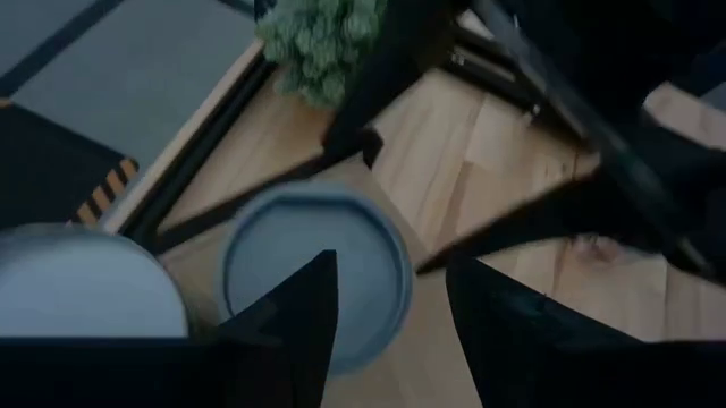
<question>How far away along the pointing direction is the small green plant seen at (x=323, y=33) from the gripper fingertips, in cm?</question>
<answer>24.3 cm forward.</answer>
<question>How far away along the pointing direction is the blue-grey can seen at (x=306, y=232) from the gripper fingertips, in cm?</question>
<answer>1.9 cm forward.</answer>
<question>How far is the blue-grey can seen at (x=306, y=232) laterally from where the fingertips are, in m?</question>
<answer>Estimate: 0.030 m left.</answer>
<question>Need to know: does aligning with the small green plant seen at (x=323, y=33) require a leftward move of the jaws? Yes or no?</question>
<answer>yes</answer>
